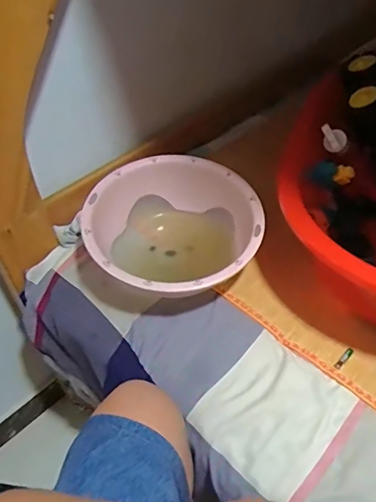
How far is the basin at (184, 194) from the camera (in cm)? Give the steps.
Edge pixels: (79, 225), (265, 225)
Real size ≈ 33.1 cm
Size in pixels = 265 − 79 = 186 px
Focal length ≈ 470 px
Distance = focal length × real size ÷ size in pixels = 470 × 33.1 ÷ 186 = 83.6 cm
